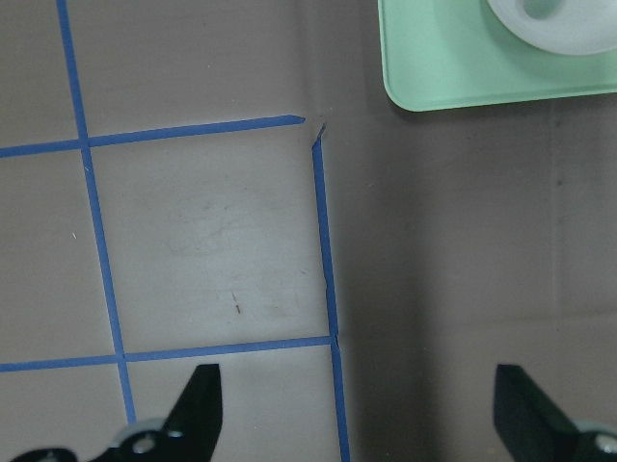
Input: i need the depth for point (139,333)
Roughly is fine.
Output: about 50 cm
Input: If you measured straight from point (139,333) to point (502,243) with a ruler, what would you get? Roughly is fine.
Output: about 41 cm
Input: Given 24 cm, is point (362,373) nearer the camera than that? Write 1 for yes and 0 for no.
Output: 0
Input: How far is point (341,249) from me, looking through this camera? Roughly is fine.
Output: about 48 cm
Input: What's the straight distance from point (244,106) over to point (362,373)? Roughly is fine.
Output: about 32 cm
Input: Estimate how far from the lens point (502,243) is. Roughly is fine.
Output: about 47 cm
Input: How far is point (526,298) from me, looking through this camera? Roughly is fine.
Output: about 48 cm
